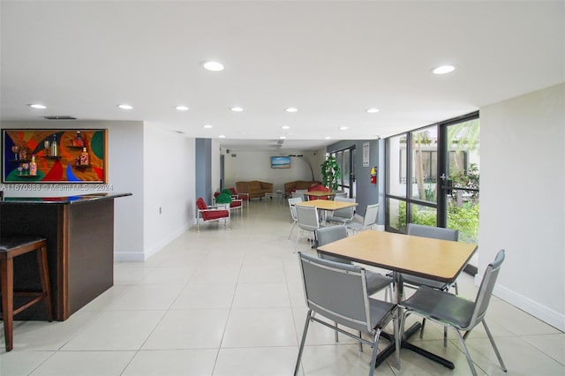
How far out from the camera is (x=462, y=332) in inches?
95.4

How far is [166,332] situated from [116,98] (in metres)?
2.46

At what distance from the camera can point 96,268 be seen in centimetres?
306

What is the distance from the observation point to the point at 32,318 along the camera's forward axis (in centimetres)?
258

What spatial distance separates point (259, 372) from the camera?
1905mm

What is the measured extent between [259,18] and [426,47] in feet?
3.63

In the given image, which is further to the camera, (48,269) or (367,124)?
(367,124)

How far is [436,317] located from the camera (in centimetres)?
177

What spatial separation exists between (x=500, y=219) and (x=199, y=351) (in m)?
3.40

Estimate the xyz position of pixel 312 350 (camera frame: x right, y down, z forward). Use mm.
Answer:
(237, 1268, 2135)

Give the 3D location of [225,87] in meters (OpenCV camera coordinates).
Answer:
(-0.55, -0.97, 2.64)

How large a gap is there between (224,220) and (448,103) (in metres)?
5.84

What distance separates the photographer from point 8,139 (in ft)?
13.9

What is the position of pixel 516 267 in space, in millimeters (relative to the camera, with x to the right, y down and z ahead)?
(2495, 850, 2918)

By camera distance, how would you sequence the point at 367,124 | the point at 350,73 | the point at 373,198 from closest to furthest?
1. the point at 350,73
2. the point at 367,124
3. the point at 373,198

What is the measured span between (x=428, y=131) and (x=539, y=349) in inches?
144

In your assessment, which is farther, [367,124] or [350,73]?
[367,124]

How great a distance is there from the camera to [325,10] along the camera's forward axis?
1.39m

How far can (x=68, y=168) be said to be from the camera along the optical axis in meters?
4.26

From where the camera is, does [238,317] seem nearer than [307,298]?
No

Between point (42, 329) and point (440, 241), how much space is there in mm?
3673

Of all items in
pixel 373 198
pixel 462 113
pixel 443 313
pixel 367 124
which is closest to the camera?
pixel 443 313

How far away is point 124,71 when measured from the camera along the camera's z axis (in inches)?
87.4
